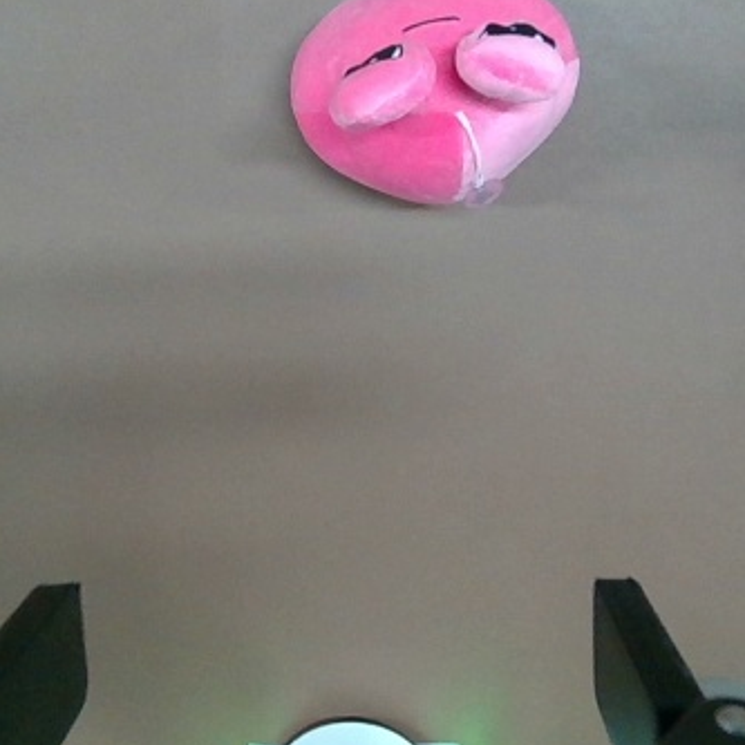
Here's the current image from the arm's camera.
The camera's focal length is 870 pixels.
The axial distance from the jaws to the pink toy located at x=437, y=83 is 13 inches.
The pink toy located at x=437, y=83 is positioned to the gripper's right.
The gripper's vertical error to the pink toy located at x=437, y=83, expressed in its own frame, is 5 inches up.
